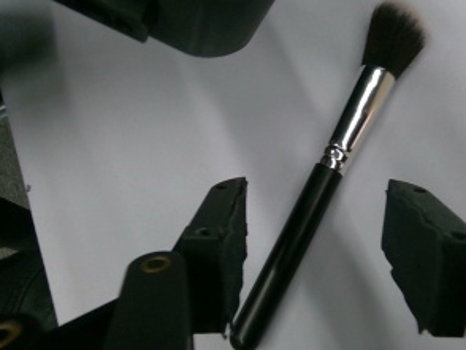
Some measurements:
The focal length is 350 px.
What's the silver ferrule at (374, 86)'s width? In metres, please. 0.013 m
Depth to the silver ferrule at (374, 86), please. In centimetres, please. 14.6 cm
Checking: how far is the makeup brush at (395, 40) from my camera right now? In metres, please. 0.150 m
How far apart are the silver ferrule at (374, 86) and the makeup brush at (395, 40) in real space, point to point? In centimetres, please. 2.4 cm
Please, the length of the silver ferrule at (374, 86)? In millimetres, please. 49 mm
